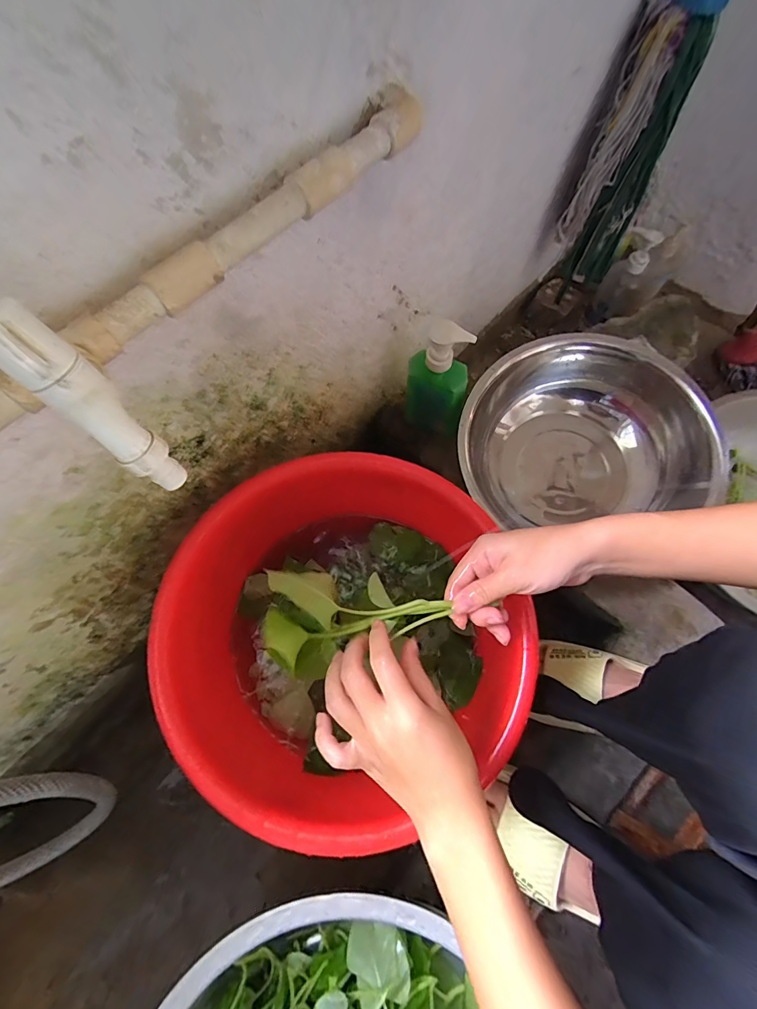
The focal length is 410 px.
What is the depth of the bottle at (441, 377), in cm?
58.9
